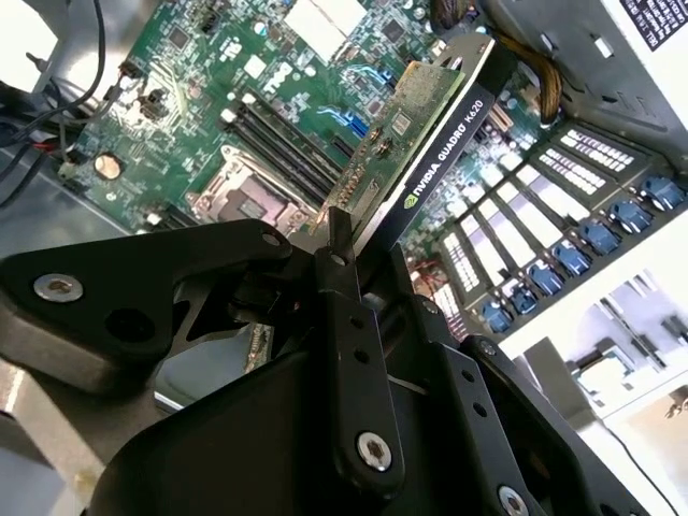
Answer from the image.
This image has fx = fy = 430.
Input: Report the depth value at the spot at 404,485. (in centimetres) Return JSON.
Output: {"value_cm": 6.7}
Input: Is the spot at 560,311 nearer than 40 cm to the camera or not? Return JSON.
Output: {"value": true}
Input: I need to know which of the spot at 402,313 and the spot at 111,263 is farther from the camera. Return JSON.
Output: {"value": "spot at 402,313"}
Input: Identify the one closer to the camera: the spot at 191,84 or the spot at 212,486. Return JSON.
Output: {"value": "spot at 212,486"}
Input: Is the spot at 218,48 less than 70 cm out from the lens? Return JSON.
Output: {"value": true}
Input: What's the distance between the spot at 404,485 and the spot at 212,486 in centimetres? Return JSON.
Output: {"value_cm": 3.0}
